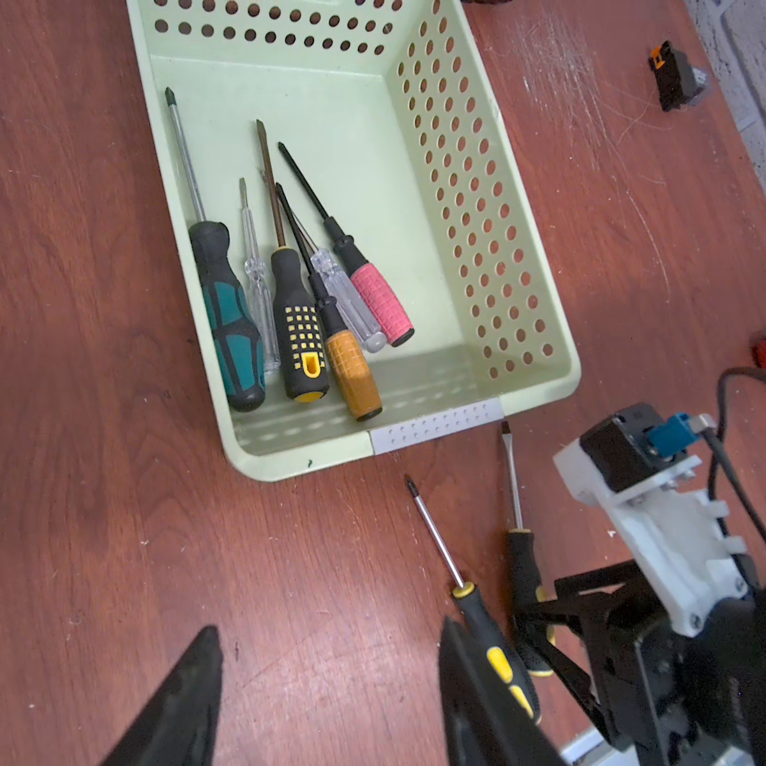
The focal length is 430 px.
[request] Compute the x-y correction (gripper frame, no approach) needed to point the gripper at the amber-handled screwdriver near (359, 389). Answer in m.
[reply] 0.014 metres right, 0.036 metres down
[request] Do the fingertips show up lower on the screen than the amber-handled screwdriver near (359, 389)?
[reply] yes
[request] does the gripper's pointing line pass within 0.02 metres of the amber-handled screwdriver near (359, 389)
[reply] no
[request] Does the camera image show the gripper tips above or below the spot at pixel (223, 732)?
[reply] above
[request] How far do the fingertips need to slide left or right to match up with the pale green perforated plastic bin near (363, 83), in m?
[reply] 0.021 metres right
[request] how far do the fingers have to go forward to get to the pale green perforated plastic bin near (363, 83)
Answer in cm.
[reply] approximately 35.8 centimetres
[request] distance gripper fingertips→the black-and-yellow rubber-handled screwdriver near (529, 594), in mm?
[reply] approximately 238 millimetres
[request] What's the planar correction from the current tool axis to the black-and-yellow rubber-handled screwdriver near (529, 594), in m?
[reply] 0.126 metres right, 0.153 metres down
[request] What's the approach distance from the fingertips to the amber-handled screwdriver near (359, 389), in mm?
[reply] approximately 180 millimetres
